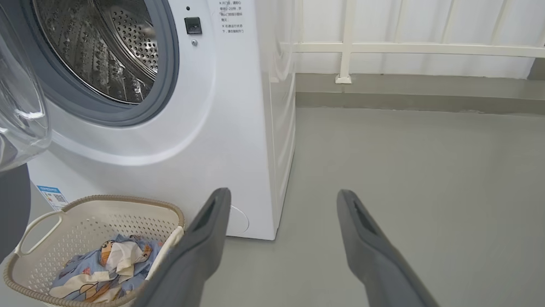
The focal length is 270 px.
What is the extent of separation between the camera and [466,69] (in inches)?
46.79

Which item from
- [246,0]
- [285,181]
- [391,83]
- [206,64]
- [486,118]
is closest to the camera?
[246,0]

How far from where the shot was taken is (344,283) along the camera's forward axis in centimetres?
52.4

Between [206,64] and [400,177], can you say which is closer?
[206,64]

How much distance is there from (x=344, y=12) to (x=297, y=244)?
3.027 ft

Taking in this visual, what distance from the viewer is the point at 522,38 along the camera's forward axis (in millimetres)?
999

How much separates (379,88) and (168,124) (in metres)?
0.942

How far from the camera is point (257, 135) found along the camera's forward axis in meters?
0.437

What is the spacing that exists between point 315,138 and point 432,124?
0.451 m

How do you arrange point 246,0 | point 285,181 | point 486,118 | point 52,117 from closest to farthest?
point 246,0 → point 52,117 → point 285,181 → point 486,118

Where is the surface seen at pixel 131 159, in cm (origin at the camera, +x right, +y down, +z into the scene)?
(-27.2, 1.1, 53.0)

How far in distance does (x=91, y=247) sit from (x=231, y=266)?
1.025ft

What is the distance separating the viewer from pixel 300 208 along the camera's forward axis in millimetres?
695

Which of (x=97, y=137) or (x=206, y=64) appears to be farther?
(x=97, y=137)

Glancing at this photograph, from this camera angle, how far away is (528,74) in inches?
44.68

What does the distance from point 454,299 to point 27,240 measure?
0.783m

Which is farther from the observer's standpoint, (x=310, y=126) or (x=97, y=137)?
(x=310, y=126)

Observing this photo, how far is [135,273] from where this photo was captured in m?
0.508

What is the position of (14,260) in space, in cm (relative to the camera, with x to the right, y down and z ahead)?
(-44.1, 18.3, 45.3)

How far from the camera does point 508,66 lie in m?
1.141

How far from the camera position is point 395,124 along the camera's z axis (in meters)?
1.020

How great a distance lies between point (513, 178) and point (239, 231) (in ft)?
2.489

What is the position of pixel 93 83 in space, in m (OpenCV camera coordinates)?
(-0.359, -0.141, 0.546)
